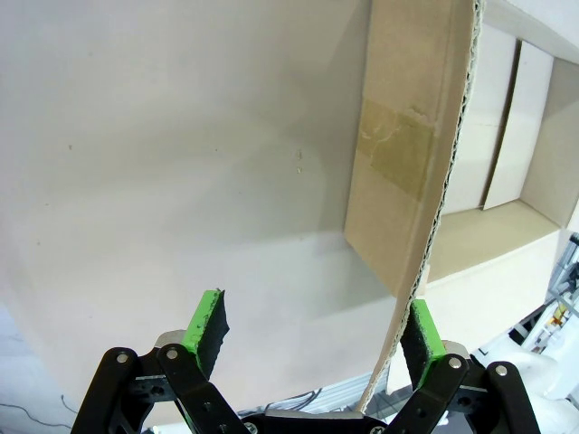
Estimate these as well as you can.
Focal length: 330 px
From the lens, the tape strip at (394,156) is about 223mm away.
Between the spot at (287,258) and the spot at (340,119), the more distant from the lens is the spot at (287,258).
The spot at (332,63) is at a depth of 247mm.
In this image, the spot at (376,316) is behind the spot at (223,258) by roughly 153mm.
The spot at (332,63) and the tape strip at (394,156) sit about 96mm from each other.
The distance from the camera to the spot at (302,217) comes out to 317mm.
